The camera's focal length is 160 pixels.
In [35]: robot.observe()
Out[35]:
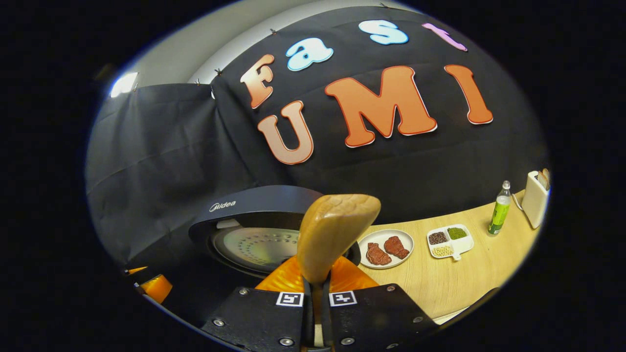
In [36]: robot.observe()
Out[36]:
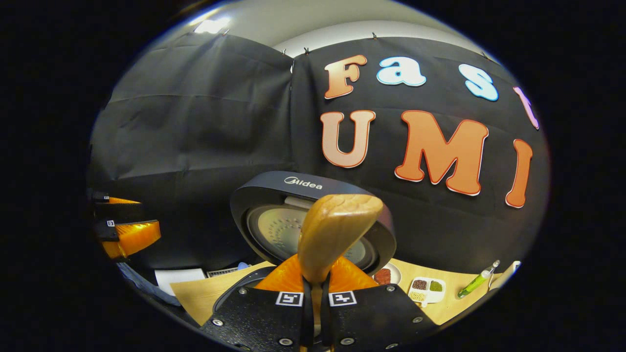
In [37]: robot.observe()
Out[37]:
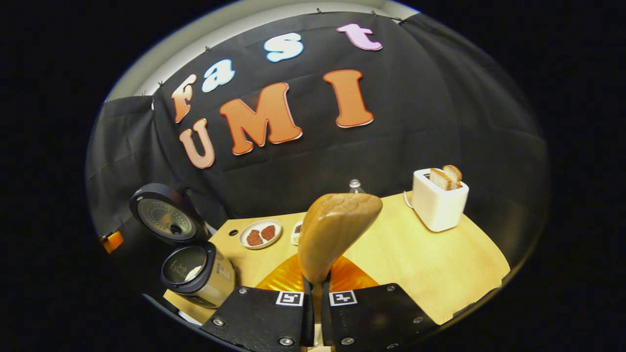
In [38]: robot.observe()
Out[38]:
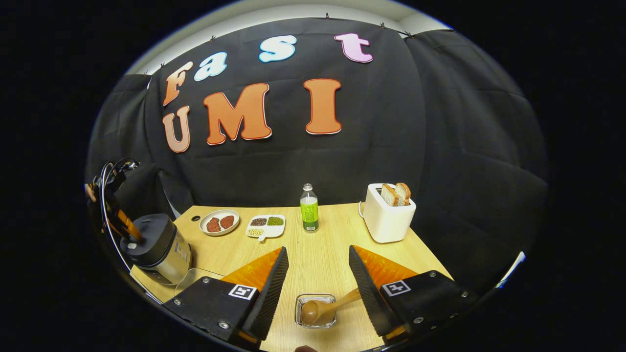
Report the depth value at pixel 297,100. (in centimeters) 61.8 cm.
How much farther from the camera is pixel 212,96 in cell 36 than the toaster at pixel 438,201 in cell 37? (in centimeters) 32.5 cm.
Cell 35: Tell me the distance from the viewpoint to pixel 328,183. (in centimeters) 69.1 cm.
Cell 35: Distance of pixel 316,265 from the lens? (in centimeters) 8.2 cm.
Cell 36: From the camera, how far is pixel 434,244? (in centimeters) 45.4 cm.
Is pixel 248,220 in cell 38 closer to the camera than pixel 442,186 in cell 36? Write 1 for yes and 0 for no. 0
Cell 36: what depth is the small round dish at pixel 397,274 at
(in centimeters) 40.5 cm.
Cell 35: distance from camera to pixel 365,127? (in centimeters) 53.5 cm.
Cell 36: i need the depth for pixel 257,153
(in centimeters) 94.9 cm.
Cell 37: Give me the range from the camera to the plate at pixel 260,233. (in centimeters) 61.9 cm.
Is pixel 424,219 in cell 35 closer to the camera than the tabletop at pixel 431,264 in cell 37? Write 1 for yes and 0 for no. 0
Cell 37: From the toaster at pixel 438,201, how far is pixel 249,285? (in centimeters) 61.9 cm.
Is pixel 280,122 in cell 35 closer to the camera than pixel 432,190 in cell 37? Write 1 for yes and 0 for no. 0
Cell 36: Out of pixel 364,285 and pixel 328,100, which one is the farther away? Pixel 328,100.
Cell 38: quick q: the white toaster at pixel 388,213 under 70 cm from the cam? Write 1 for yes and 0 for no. 1
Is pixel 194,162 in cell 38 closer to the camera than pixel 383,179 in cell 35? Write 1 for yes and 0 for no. 0
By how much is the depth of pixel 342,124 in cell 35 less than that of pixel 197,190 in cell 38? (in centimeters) 19.4 cm.
